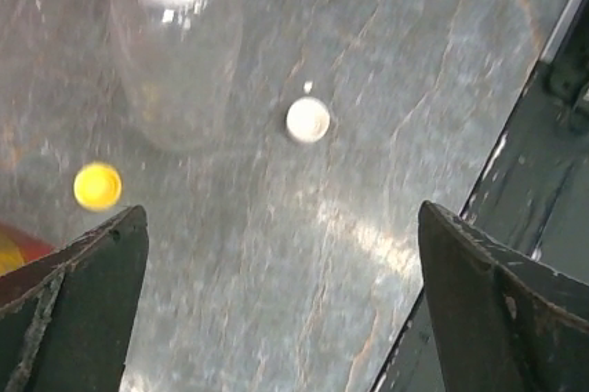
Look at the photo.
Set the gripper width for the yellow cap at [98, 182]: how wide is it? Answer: approximately 3.1 centimeters
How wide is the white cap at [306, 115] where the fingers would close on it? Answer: approximately 3.3 centimeters
